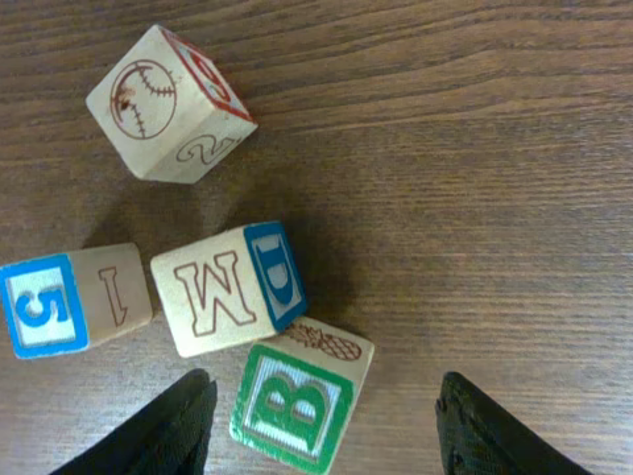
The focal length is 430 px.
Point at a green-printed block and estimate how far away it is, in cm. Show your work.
Position in the image: (296, 396)
Edge pixels: (241, 391), (342, 430)
Span in the image = √((342 - 241)² + (430 - 391)²) = 108 px
Actual span ≈ 2.9 cm
Depth = focal length · actual span / span in the image = 430 · 2.9 / 108 = 11.5 cm
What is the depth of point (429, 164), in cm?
13.0
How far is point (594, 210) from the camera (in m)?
0.119
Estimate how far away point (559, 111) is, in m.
0.119
